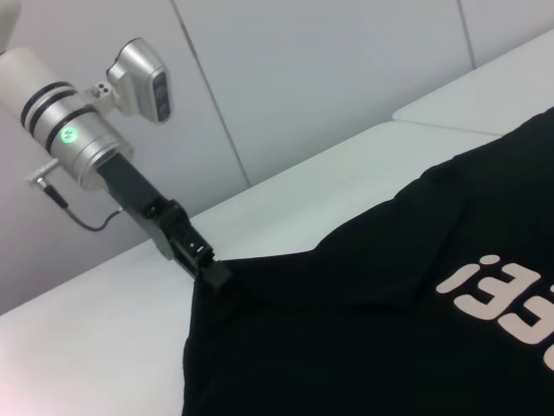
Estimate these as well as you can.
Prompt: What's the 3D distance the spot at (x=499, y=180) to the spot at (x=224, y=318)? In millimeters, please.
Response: 284 mm.

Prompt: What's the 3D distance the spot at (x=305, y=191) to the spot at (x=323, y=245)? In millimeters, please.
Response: 175 mm.

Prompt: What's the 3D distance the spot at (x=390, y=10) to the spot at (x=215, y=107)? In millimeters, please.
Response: 294 mm.

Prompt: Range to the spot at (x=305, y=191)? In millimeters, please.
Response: 737 mm.

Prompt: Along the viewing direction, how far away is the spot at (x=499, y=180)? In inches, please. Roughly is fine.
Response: 22 in.

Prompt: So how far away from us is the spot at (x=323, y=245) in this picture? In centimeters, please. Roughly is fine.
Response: 57 cm.

